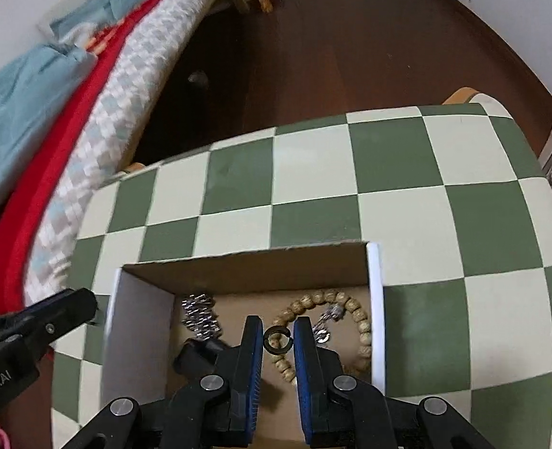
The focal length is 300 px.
Q: Is there an open cardboard box in view?
A: yes
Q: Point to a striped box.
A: I don't see a striped box.
